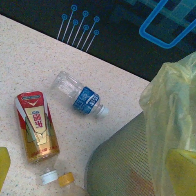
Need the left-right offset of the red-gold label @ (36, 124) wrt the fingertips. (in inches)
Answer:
Something like 3.9 in to the left.
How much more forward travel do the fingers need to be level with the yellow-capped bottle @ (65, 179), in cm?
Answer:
The yellow-capped bottle @ (65, 179) is 12.7 cm ahead.
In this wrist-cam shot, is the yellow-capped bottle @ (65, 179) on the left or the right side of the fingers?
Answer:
Easy: left.
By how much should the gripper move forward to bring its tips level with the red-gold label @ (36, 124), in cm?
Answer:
I'd say 18.1 cm.
